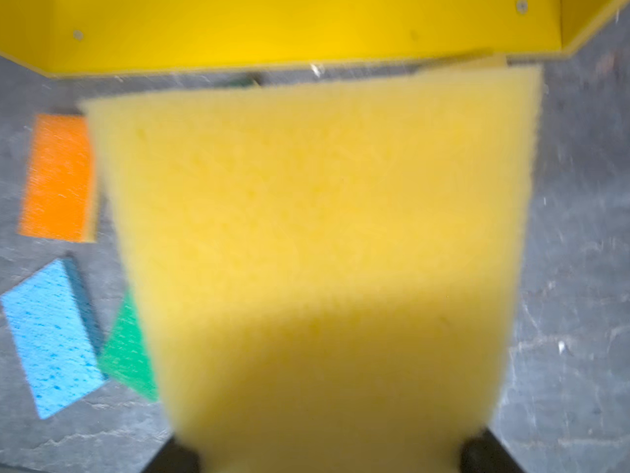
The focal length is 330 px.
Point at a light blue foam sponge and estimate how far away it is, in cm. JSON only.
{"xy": [46, 306], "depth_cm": 32.4}
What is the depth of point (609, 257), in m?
0.265
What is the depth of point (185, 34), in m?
0.323
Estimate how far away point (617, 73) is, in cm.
27.4
